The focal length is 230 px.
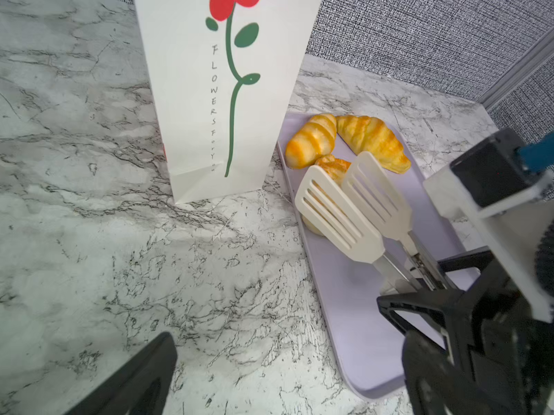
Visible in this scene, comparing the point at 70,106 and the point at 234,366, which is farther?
the point at 70,106

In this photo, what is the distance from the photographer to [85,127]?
11.59 inches

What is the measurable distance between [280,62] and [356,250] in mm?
156

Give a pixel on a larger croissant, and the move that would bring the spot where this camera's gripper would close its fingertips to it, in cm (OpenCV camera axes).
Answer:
[372, 140], offset (15.2, -15.4, 28.0)

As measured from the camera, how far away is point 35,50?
0.327m

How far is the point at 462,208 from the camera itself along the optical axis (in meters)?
0.135

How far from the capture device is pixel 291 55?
18.0cm

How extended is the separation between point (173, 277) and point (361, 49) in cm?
62.1

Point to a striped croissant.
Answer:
[311,144]

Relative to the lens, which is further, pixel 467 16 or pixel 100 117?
pixel 467 16

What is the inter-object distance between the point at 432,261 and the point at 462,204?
8.6 cm

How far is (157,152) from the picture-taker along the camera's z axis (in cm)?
30.4

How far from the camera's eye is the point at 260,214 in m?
0.302

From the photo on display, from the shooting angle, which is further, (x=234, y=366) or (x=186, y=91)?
(x=234, y=366)

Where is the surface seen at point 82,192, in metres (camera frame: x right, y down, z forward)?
(-0.207, -0.014, 0.258)

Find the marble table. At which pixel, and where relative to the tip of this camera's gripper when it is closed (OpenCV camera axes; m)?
[52,215], offset (-0.225, -0.045, 0.147)

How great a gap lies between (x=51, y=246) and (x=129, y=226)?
63 millimetres

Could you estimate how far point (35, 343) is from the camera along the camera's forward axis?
0.193 meters

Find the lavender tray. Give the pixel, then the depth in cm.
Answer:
(358, 323), 26.6 cm

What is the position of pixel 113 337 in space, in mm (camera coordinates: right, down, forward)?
(-142, 106, 207)

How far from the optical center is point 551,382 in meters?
0.118
